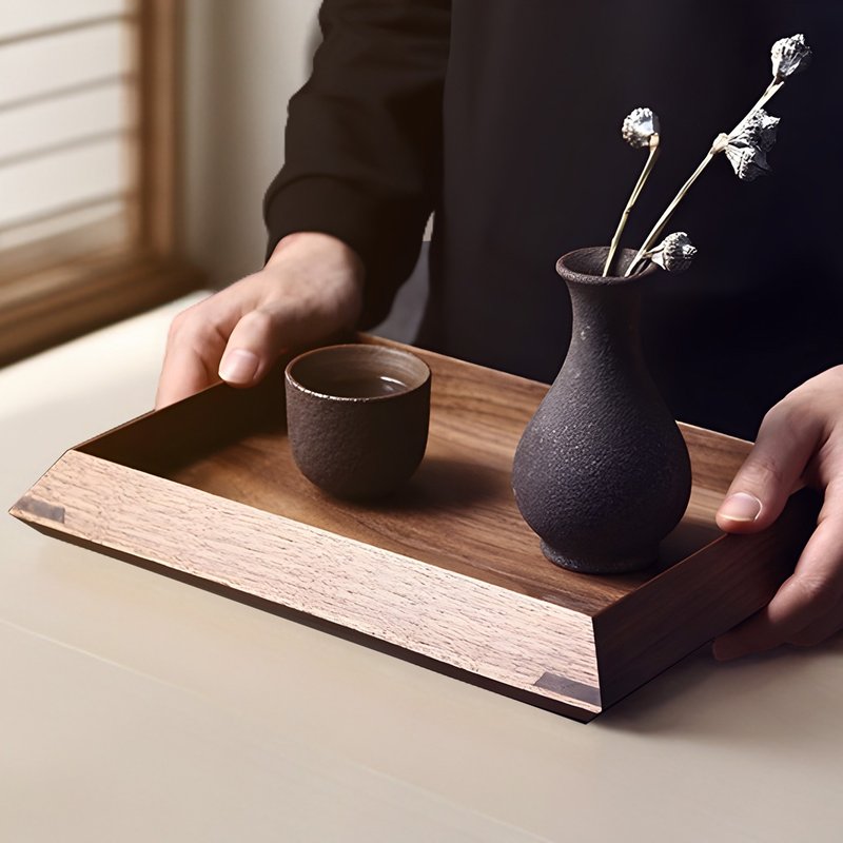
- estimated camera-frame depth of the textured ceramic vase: 85.9 cm
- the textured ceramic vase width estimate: 6.8 cm
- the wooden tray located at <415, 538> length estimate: 32.8 cm
